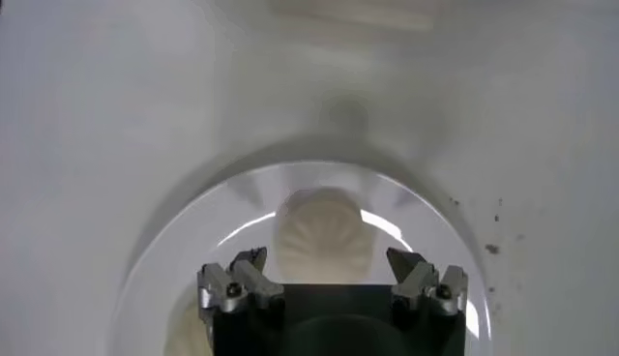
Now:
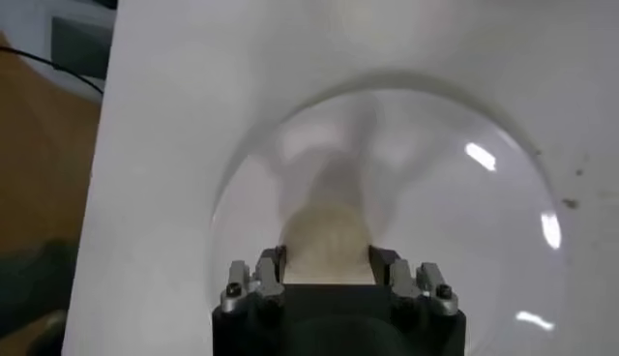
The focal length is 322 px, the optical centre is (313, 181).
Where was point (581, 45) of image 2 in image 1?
[481, 97]
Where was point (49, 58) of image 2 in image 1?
out of view
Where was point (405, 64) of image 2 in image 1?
[316, 127]
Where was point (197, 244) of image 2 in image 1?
[107, 340]
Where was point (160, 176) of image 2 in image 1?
[58, 270]
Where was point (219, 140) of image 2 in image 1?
[124, 224]
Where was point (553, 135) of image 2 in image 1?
[468, 184]
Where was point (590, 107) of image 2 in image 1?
[498, 154]
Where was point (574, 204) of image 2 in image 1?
[496, 250]
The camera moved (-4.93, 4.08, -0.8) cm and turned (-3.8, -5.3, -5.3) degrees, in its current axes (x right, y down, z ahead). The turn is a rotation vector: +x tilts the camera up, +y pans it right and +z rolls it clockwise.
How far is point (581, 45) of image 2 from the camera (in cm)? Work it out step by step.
In image 1: (481, 97)
Lens distortion: small
With the camera's turn undone = (481, 97) rotated by (3.8, 5.3, 5.3) degrees = (533, 87)
Shift in x = 533 - 581 = -48 px
Pixels from centre = 533 - 313 = 220 px
Depth = (focal length * move right - pixels from centre * move ahead) / shift = (322 * (-4.93) - 220 * (-0.8)) / (-48) = (-1587.46 - (-176)) / (-48) = -1411.46 / (-48) = 29.4 cm
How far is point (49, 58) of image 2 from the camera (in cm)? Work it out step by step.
In image 1: out of view, so can't triangulate
Depth: about 78.2 cm
